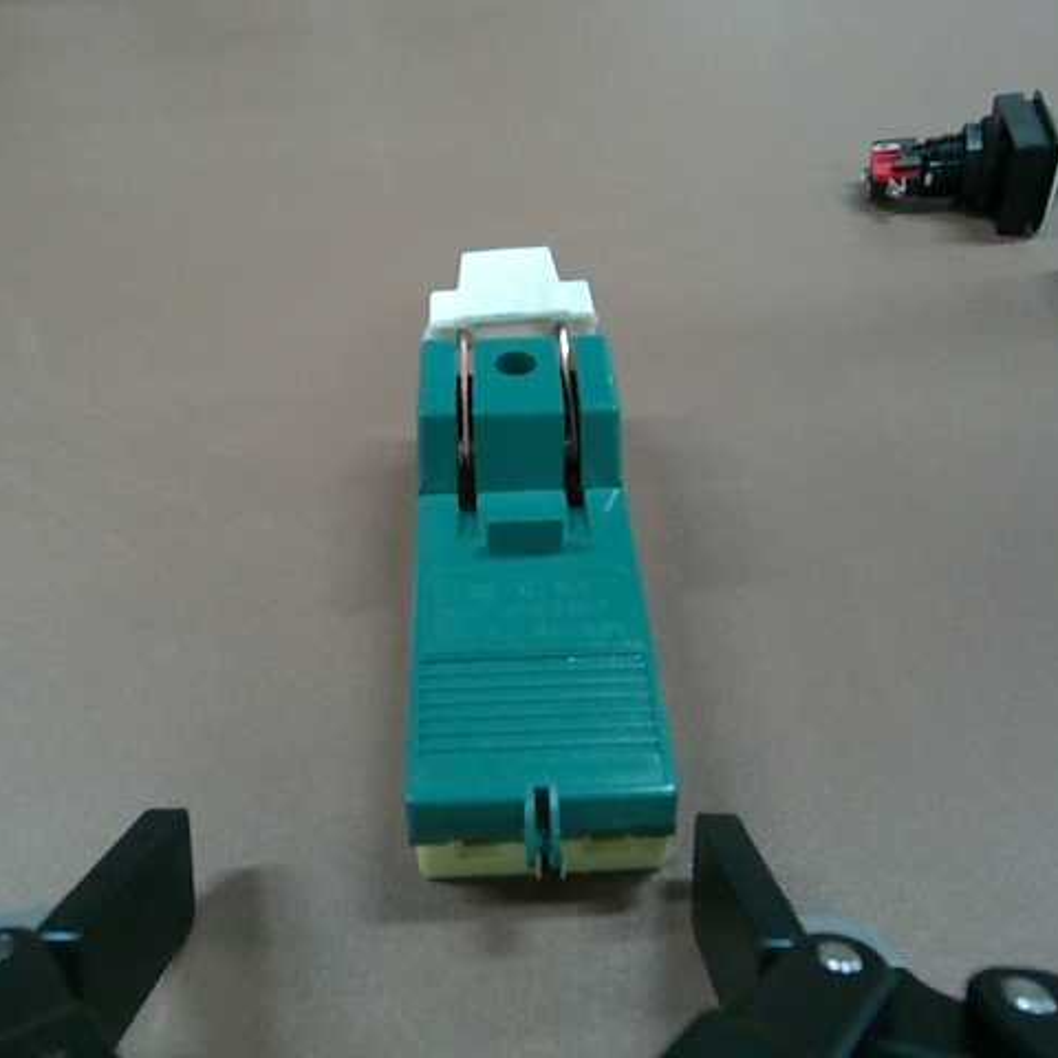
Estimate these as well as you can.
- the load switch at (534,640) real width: 4.2 cm
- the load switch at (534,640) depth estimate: 15.1 cm
